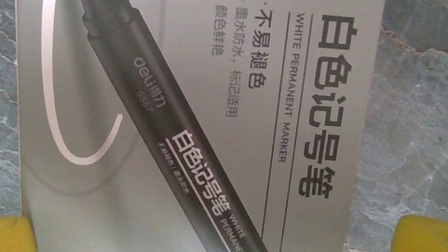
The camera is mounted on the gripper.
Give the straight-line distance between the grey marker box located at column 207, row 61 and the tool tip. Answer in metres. Straight-line range from the fingertips to the grey marker box located at column 207, row 61: 0.044m.
